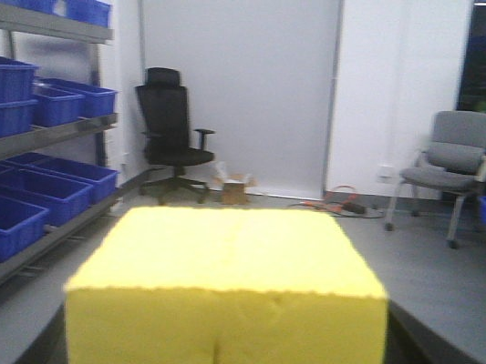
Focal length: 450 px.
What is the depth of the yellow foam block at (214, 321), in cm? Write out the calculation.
Physical size ≈ 5.2 cm
Endpoints: (65, 321), (386, 321)
Size in pixels = 386 − 65 = 321 px
Distance from the camera = focal length × physical size / size in pixels = 450 × 5.2 / 321 = 7.3 cm
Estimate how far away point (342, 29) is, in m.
3.530
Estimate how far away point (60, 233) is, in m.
2.481
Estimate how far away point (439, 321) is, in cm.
198.9
